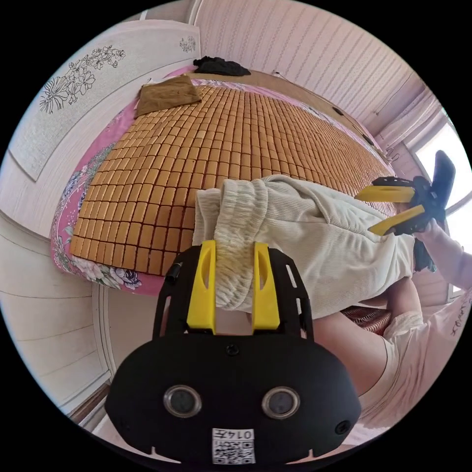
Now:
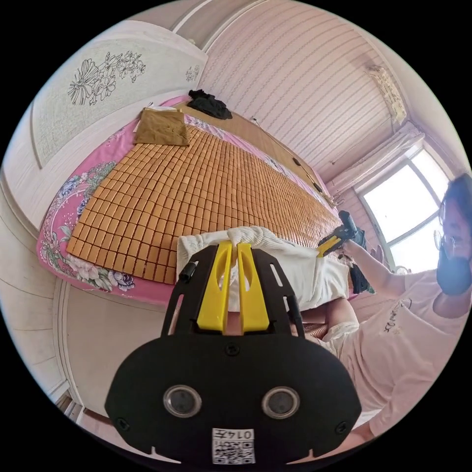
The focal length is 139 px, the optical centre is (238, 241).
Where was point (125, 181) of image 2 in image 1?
[124, 157]
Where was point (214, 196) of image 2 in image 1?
[242, 147]
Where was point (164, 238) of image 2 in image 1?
[174, 212]
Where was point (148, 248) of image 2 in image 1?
[152, 230]
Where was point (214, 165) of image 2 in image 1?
[238, 114]
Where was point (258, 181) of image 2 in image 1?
[300, 127]
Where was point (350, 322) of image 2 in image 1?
[415, 312]
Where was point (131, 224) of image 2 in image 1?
[130, 203]
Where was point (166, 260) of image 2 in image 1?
[177, 243]
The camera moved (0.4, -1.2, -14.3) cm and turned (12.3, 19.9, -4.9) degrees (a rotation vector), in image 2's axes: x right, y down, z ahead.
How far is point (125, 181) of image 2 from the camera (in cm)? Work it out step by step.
Same point in image 1: (124, 157)
Lens distortion: too large to triangulate
Depth by eye: about 31.2 cm
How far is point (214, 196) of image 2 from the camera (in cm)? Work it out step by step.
Same point in image 1: (242, 147)
Lens distortion: too large to triangulate
Depth by eye: about 48.1 cm
